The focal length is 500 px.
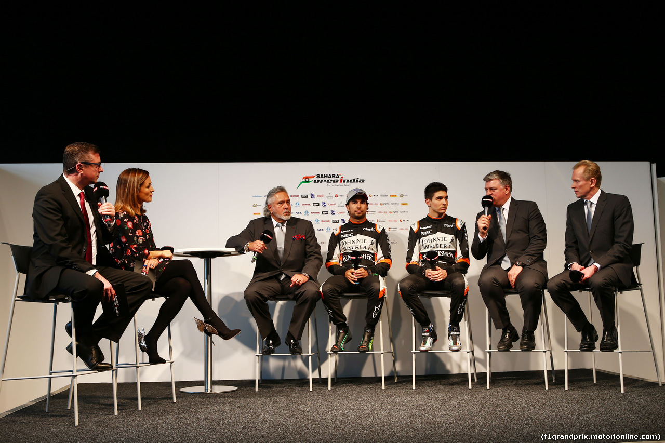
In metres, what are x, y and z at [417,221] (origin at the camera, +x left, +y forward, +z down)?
(-0.71, 4.14, 0.00)

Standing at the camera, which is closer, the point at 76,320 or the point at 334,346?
the point at 76,320

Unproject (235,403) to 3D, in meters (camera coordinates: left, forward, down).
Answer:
(0.57, 2.94, 1.08)

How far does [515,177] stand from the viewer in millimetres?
4625

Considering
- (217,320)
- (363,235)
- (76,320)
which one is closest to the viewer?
(76,320)

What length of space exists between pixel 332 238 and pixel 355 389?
1.28 m

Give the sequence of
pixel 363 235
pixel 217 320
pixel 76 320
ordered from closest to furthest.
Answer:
pixel 76 320 → pixel 217 320 → pixel 363 235

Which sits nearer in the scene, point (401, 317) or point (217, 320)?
point (217, 320)

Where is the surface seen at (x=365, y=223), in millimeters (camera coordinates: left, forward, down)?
(-279, 4191, 18)

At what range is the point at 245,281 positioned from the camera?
441 cm

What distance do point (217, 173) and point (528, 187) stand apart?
2.87 metres

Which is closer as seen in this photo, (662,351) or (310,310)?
(310,310)

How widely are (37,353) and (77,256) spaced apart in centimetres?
202

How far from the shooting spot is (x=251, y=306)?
3678mm

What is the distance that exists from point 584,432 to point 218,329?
7.27 feet

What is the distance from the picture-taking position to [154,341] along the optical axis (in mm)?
3129

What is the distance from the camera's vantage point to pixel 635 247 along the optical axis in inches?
136

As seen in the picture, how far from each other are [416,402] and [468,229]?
2090 mm

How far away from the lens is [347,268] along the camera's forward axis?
397 centimetres

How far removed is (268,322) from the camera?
368cm

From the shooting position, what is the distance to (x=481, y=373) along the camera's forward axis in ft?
13.9

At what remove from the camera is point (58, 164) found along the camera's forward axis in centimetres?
437

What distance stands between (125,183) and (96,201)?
1.40ft
